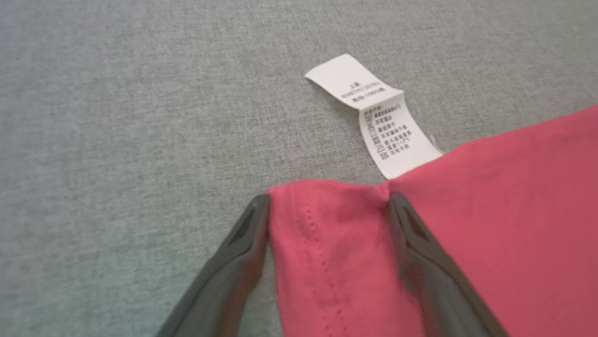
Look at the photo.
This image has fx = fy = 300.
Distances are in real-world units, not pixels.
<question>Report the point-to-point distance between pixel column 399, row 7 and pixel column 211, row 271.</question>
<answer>0.154 m</answer>
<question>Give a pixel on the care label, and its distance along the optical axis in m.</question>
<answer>column 385, row 123, 0.116 m</answer>
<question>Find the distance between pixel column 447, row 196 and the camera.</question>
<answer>0.103 m</answer>
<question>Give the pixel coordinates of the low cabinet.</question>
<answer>not in view</answer>
